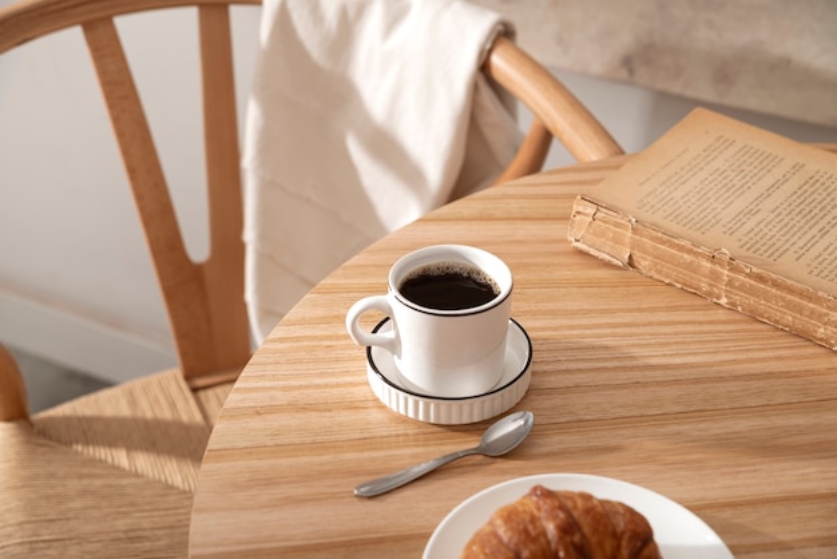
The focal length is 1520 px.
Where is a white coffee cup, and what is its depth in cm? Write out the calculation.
Pixel: (444, 322)
Endpoints: (436, 395), (449, 245)
Apparent size = sqrt((449 - 436)^2 + (395 - 245)^2) = 151 px
Real size: about 10.1 cm
Depth = focal length * real size / apparent size = 1520 * 10.1 / 151 = 101.7 cm
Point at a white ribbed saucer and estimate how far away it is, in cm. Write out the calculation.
Pixel: (452, 405)
Endpoints: (372, 391), (528, 380)
Apparent size = sqrt((528 - 372)^2 + (391 - 380)^2) = 156 px
Real size: about 10.5 cm
Depth = focal length * real size / apparent size = 1520 * 10.5 / 156 = 102.3 cm
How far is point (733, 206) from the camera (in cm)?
115.4
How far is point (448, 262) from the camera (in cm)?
104.2
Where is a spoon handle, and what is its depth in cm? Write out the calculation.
Pixel: (407, 475)
Endpoints: (354, 494), (475, 448)
Apparent size = sqrt((475 - 354)^2 + (494 - 448)^2) = 129 px
Real size: about 8.2 cm
Depth = focal length * real size / apparent size = 1520 * 8.2 / 129 = 96.6 cm
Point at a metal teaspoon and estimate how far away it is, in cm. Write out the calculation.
Pixel: (486, 447)
Endpoints: (357, 495), (534, 421)
Apparent size = sqrt((534 - 357)^2 + (495 - 421)^2) = 192 px
Real size: about 12.6 cm
Depth = focal length * real size / apparent size = 1520 * 12.6 / 192 = 99.8 cm
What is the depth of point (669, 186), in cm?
117.3
